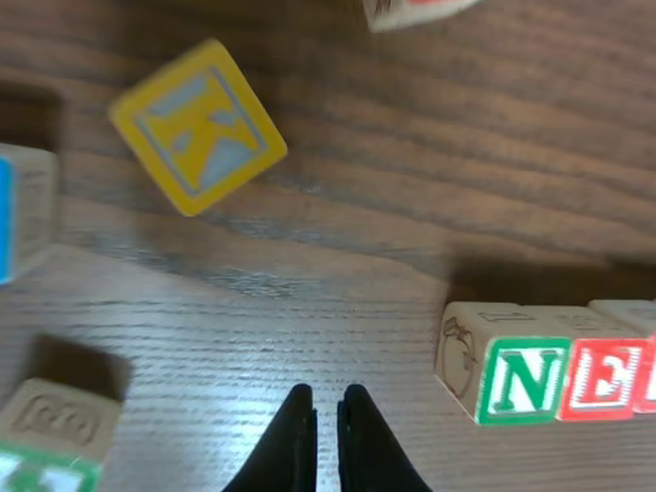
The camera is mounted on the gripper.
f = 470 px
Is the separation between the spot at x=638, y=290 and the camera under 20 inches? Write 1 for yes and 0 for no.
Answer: 1
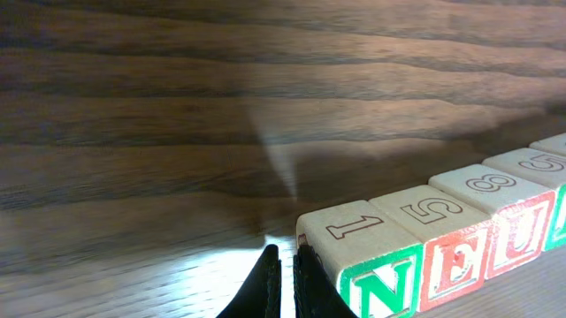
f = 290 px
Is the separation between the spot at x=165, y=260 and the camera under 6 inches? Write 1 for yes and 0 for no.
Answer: 1
